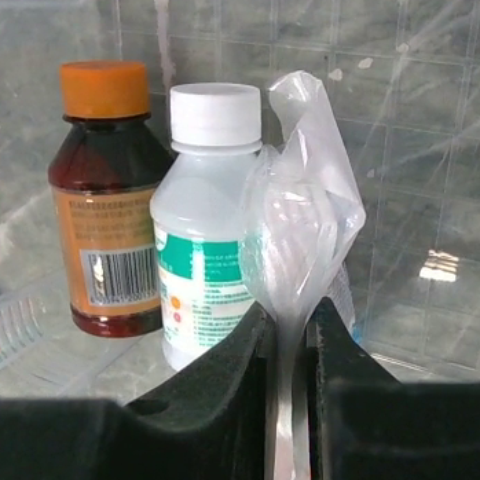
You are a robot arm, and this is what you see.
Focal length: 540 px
Prompt: If a robot mixed up left and right and fetched what it thought was the right one of the white bottle near (216, 116) and the brown bottle near (106, 171) in this image, which would it bring, the brown bottle near (106, 171) or the white bottle near (216, 116)?
Response: the brown bottle

Prompt: Sweeping the white bottle near (216, 116) away from the brown bottle near (106, 171) means moving it which way in the image, left or right?
Response: right

